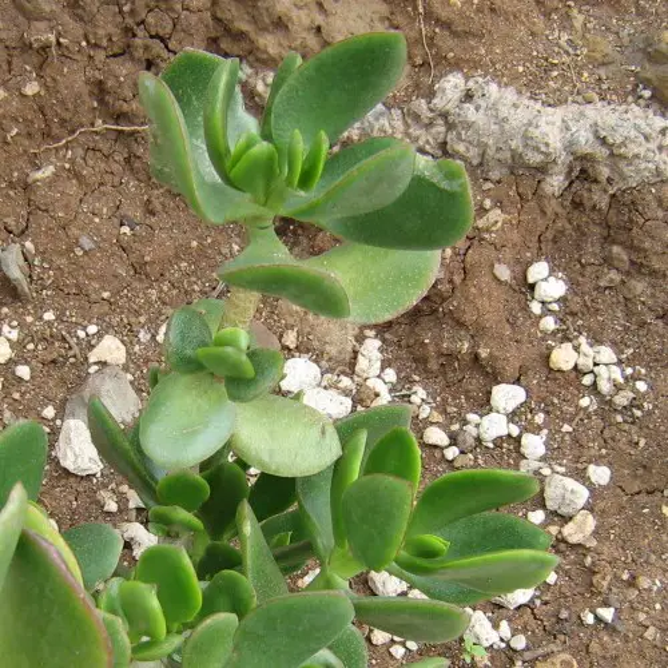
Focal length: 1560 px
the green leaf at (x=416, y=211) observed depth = 390 mm
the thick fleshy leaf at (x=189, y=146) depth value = 370 mm
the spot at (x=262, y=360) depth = 407 mm
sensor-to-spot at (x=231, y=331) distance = 410 mm
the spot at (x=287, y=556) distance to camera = 450 mm
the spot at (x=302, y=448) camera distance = 416 mm
